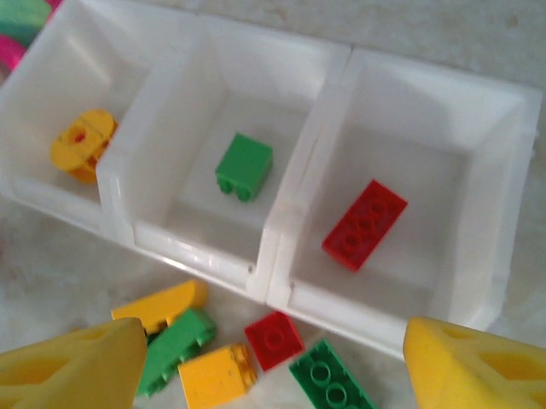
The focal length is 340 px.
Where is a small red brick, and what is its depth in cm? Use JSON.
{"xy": [273, 339], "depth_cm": 23.0}
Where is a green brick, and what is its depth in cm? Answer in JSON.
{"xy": [328, 383], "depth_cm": 21.9}
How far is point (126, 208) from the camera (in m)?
0.232
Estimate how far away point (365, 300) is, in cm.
24.8
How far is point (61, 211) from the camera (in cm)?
26.3
